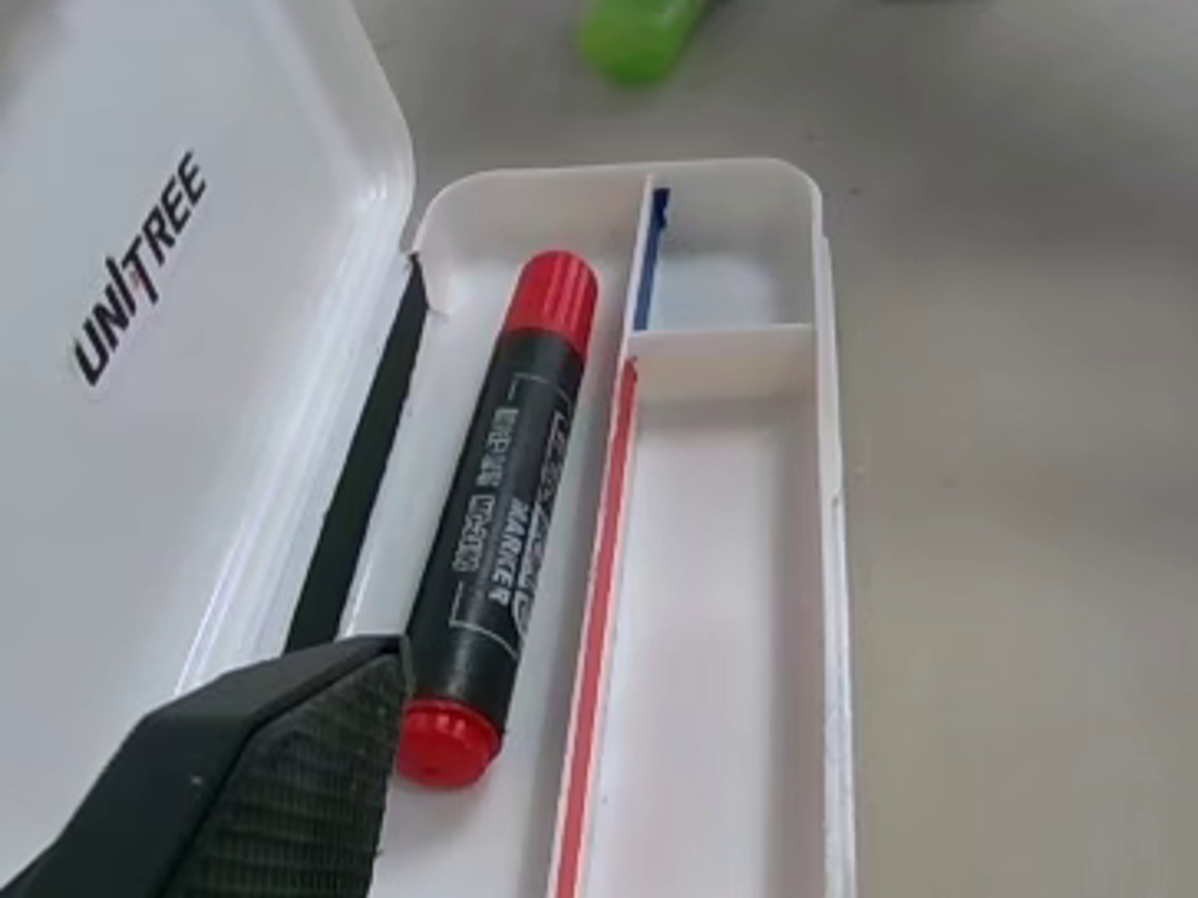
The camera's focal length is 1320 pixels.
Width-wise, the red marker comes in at 0.015 m.
